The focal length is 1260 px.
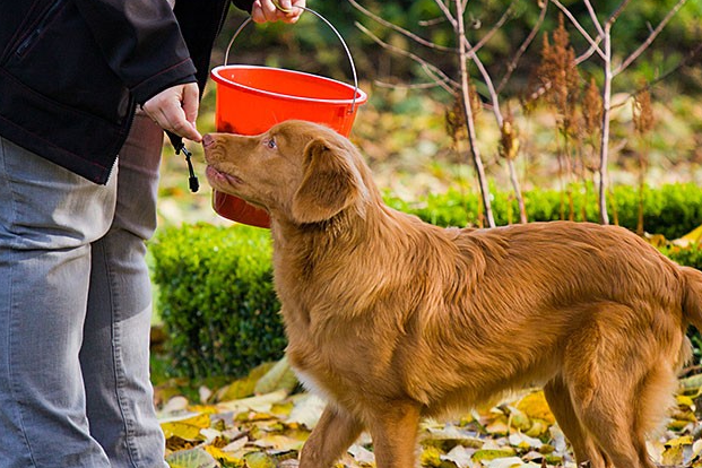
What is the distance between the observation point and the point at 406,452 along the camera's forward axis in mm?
3423

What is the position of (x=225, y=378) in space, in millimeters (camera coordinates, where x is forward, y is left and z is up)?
(5513, 547, -628)

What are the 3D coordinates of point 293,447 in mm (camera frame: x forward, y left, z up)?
(4413, 201, -743)

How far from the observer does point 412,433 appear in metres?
3.45

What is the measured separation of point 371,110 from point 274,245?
271 inches

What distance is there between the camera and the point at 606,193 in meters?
5.66

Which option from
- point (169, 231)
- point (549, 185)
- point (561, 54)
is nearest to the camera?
point (561, 54)

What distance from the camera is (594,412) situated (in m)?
3.44

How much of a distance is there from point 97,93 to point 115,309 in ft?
2.78

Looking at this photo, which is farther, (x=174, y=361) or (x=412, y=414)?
(x=174, y=361)

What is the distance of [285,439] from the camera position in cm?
449

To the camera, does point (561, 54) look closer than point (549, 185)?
Yes

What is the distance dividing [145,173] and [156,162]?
7cm

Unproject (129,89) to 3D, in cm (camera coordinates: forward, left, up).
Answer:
(302, 53, 35)

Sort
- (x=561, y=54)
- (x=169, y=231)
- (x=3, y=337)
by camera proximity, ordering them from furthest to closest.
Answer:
(x=169, y=231), (x=561, y=54), (x=3, y=337)

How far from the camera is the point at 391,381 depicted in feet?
11.2

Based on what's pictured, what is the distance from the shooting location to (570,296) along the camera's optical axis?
138 inches

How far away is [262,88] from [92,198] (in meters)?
0.82

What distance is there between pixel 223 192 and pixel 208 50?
412 millimetres

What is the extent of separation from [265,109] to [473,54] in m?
1.60

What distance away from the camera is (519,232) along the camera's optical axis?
12.0 ft

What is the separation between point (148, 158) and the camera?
3621 mm

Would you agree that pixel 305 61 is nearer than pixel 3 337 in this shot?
No
